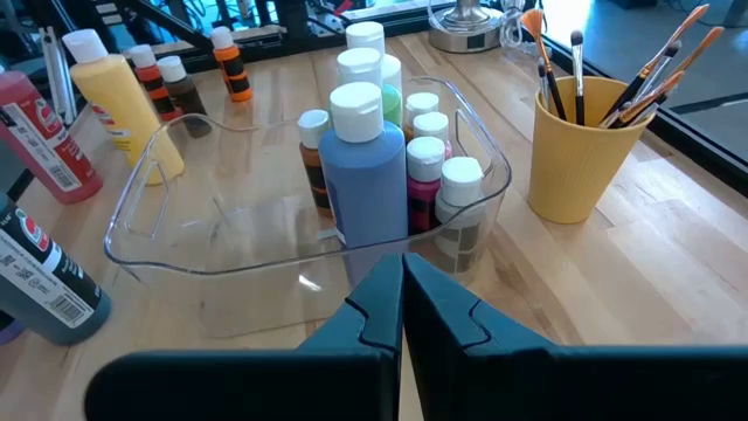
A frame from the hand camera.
<question>Estimate the offset from the camera to the yellow cup in meters, expressed along x forward, y left, z up.</question>
<answer>(0.277, -0.152, 0.039)</answer>
